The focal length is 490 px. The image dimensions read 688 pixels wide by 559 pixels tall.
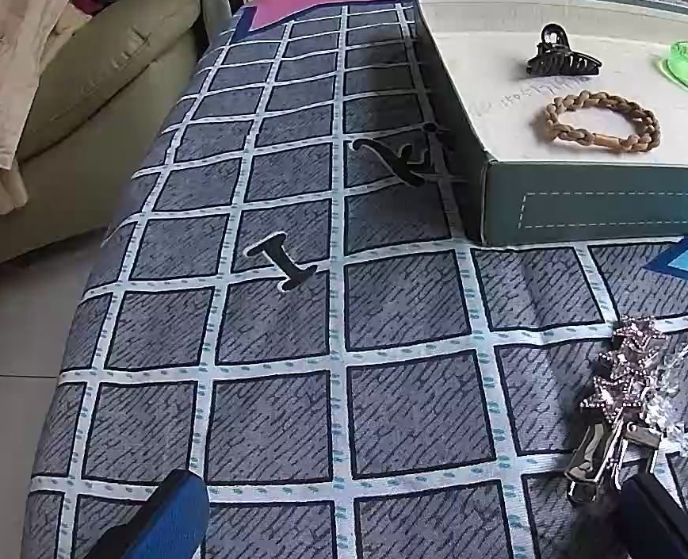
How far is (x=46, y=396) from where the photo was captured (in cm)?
77.9

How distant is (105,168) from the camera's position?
832 mm

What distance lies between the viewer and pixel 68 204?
86.9cm

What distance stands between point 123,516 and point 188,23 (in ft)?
3.554

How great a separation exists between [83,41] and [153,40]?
169 millimetres

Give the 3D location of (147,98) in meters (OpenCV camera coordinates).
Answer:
(-0.370, -0.339, 0.818)

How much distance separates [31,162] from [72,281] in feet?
0.914

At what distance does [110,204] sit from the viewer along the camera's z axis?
2.953ft

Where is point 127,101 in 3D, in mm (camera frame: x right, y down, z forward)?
(-385, -315, 762)

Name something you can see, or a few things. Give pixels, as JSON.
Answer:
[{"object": "rhinestone star clip", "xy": [624, 395]}, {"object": "round table", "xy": [326, 395]}, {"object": "braided tan bracelet", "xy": [600, 125]}]

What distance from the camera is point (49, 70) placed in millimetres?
667

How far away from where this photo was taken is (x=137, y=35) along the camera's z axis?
73.7cm

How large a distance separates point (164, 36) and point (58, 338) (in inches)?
24.45

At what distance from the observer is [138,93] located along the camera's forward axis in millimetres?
776

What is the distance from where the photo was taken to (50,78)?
672 millimetres
